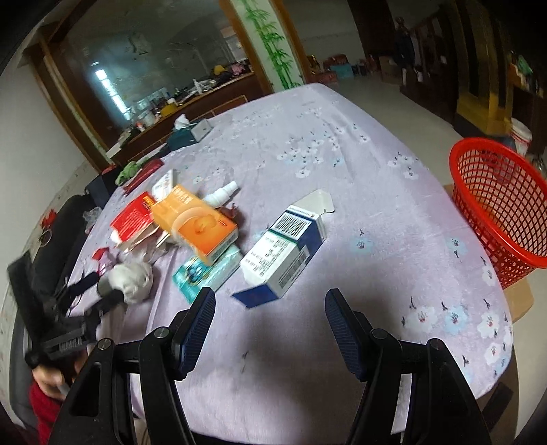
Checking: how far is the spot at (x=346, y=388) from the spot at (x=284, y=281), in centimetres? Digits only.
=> 10.2
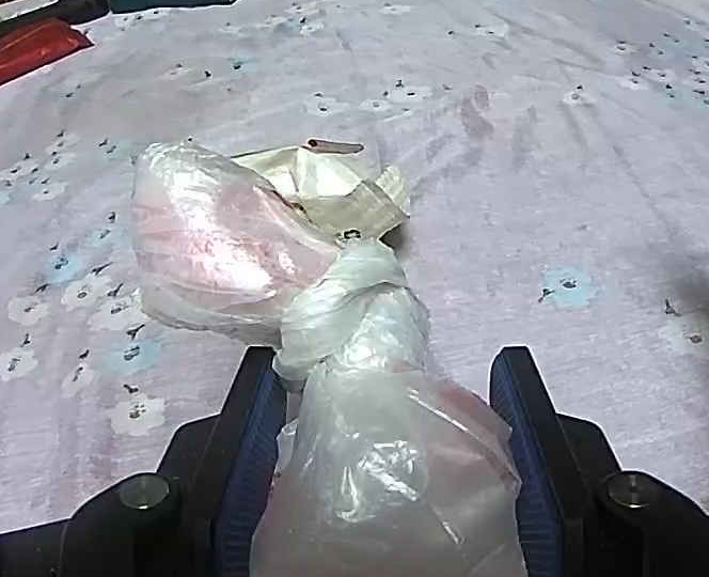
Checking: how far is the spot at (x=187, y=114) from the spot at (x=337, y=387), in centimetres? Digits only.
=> 32.6
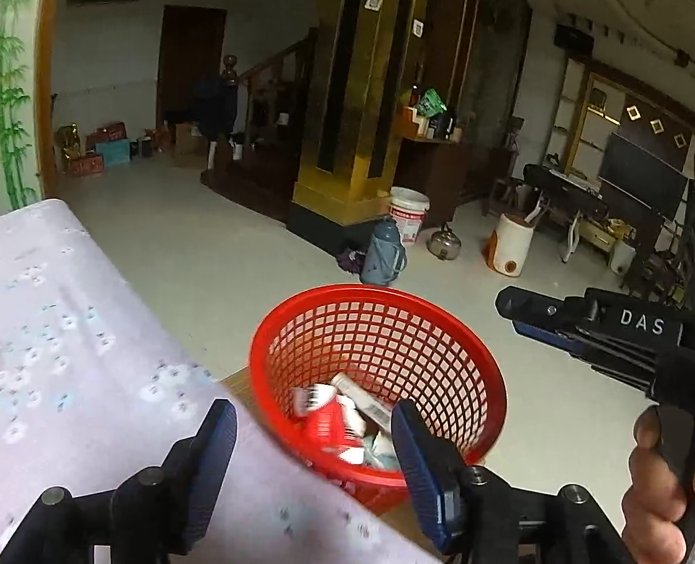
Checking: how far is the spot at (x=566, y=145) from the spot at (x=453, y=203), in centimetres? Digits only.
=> 264.7
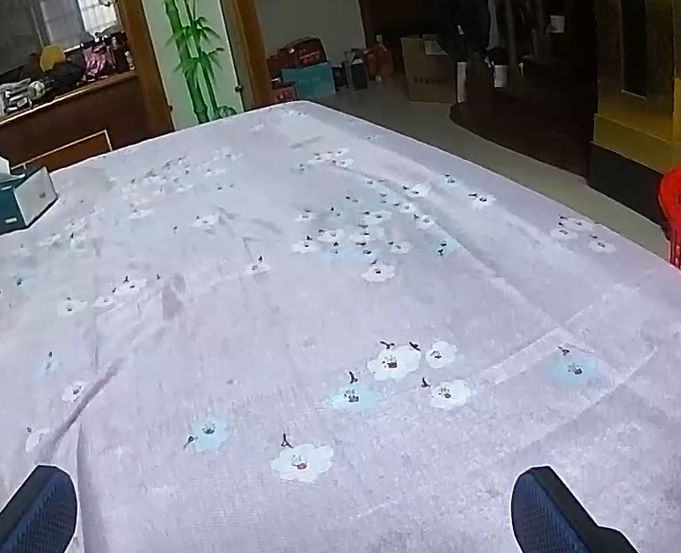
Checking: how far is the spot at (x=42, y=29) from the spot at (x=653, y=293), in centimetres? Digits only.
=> 133.9
